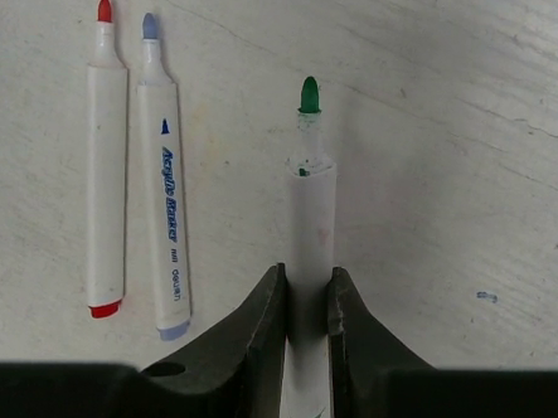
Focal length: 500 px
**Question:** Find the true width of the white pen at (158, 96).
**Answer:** 1.2 centimeters

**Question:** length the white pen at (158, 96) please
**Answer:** 11.2 centimeters

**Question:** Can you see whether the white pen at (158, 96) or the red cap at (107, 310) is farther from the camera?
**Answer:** the red cap

